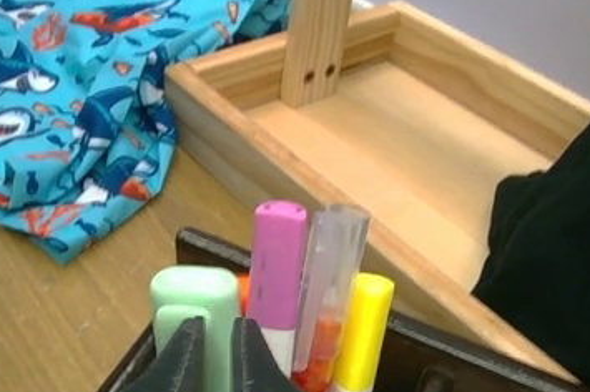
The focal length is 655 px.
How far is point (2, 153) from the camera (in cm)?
43.9
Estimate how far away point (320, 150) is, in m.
0.473
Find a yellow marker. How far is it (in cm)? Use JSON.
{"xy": [366, 319], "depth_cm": 16.9}
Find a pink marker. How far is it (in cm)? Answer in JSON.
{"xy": [280, 254], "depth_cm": 15.3}
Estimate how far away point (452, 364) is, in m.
0.178
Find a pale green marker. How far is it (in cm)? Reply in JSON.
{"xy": [193, 293], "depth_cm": 15.9}
